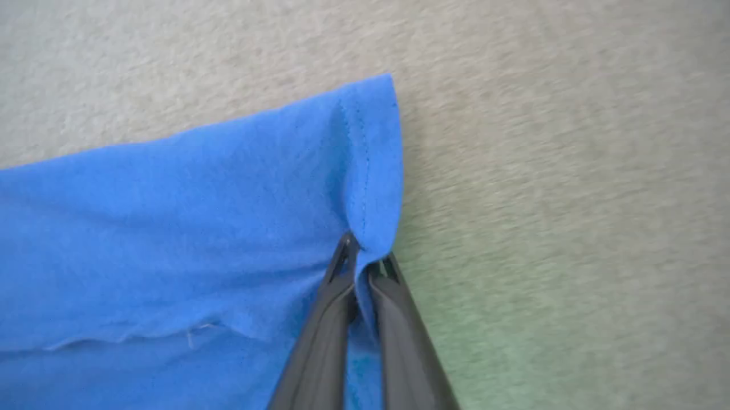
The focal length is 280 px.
> I want to know how far the point at 82,110 is from the camera.
By my estimate, the point at 82,110 is 128 millimeters from the camera.
> does the point at 93,317 exceed 70 millimeters in distance from the camera
Yes
> the depth at the point at 608,229?
From the viewpoint of this photo, the point at 608,229 is 99 millimeters away.
> Checking: how far is the point at 110,196 from my camera right now?
Seen from the camera, the point at 110,196 lies at a depth of 106 millimeters.
> How far away from the viewer does the point at 352,120 sit?
The estimated depth of the point at 352,120 from the camera is 97 millimeters.
> What's the depth of the point at 445,341 in this frame?
The photo places the point at 445,341 at a depth of 101 millimeters.
> Guess how far the point at 440,292 is from the lens.
Looking through the camera, the point at 440,292 is about 102 millimeters away.
